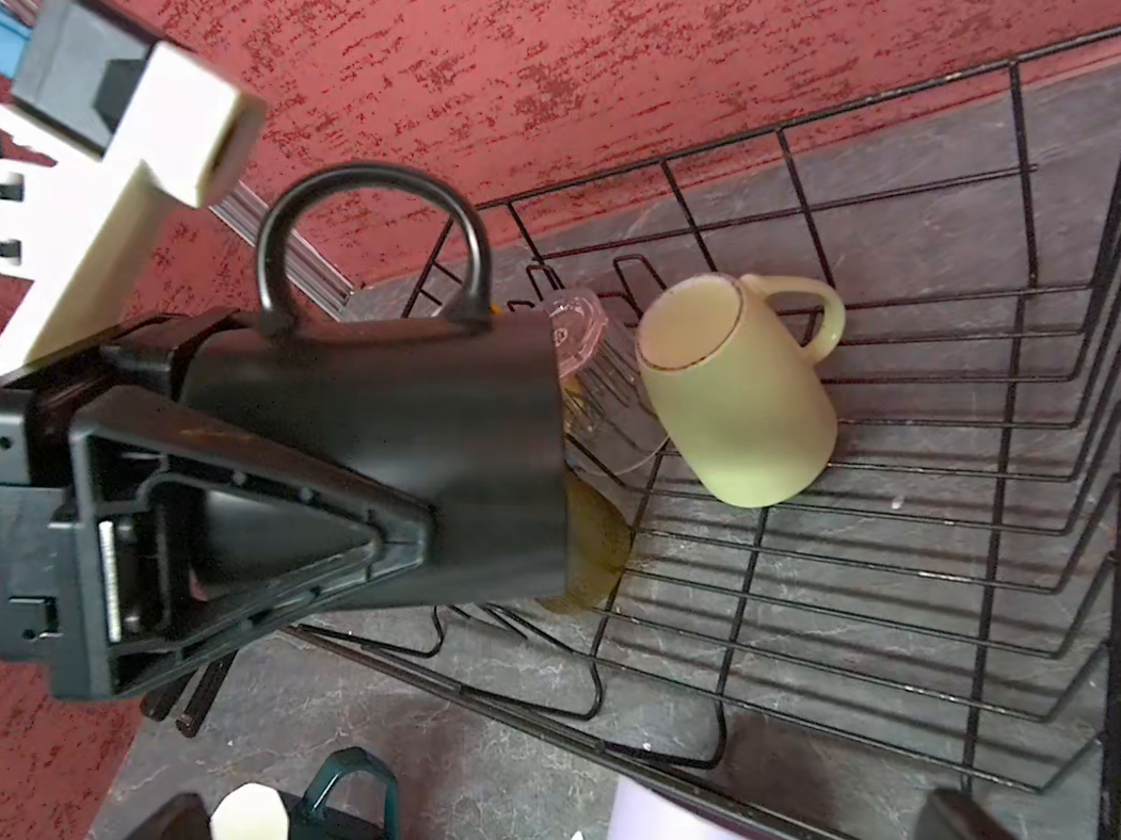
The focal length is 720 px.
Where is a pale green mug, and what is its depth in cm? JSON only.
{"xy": [742, 391], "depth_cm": 33.7}
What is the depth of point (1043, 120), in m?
0.448
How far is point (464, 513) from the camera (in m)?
0.184
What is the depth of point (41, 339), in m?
0.177
